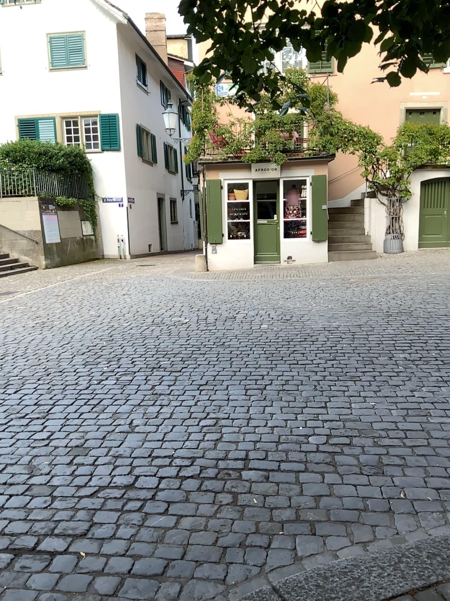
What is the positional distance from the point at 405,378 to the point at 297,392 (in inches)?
40.3

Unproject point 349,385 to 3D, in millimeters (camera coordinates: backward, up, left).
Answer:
(-4457, -771, -1104)

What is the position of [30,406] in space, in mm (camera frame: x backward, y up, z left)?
(-4289, -924, 1684)

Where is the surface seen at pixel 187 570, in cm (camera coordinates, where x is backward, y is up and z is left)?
(-225, -122, 17)

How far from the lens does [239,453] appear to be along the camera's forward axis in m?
3.34

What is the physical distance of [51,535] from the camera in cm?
255

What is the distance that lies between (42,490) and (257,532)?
1.35 metres

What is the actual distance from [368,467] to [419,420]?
83cm

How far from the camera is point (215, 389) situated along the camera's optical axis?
451 centimetres

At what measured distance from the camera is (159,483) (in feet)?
9.80

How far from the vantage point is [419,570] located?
2.05m

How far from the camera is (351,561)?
2141 millimetres

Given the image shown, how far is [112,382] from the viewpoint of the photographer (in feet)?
15.7

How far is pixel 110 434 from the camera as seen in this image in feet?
12.1

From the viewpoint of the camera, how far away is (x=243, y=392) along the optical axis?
4.43 m

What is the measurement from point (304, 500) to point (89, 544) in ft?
3.80
